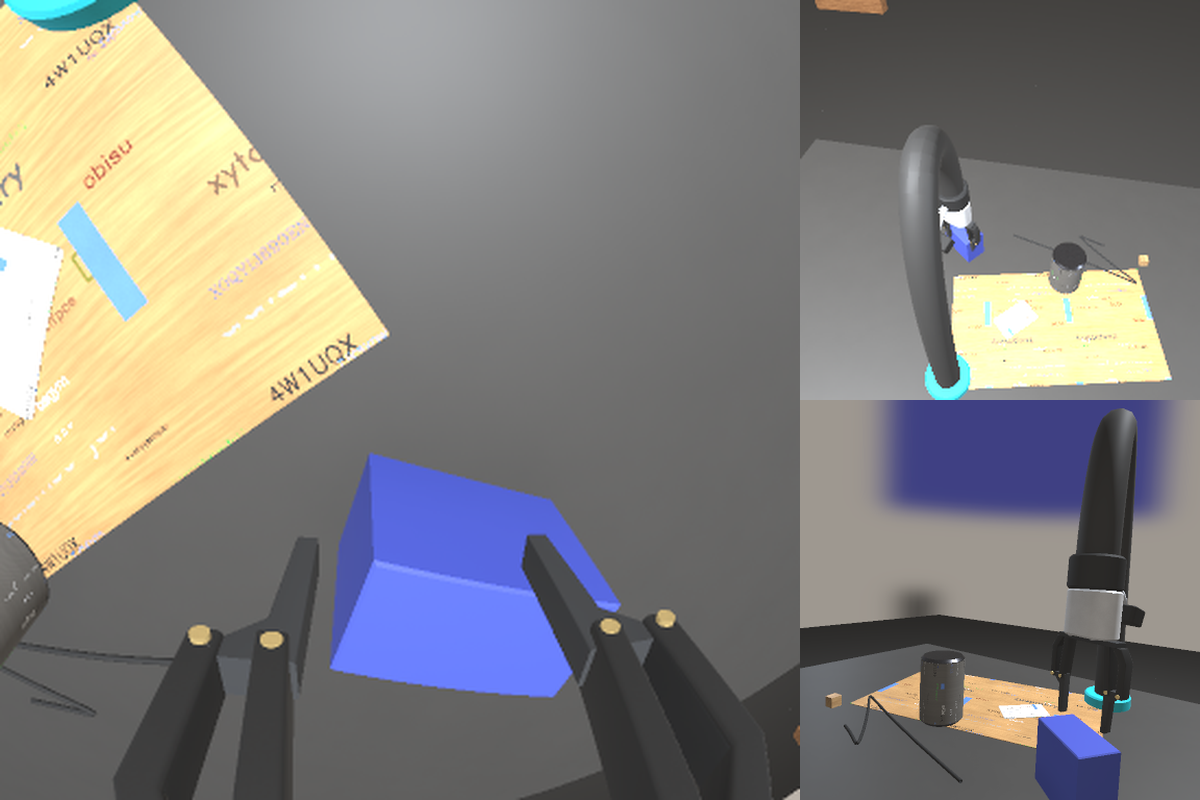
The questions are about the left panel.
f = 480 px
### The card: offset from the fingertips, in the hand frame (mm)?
184 mm left, 69 mm up and 68 mm forward in the hand's frame.

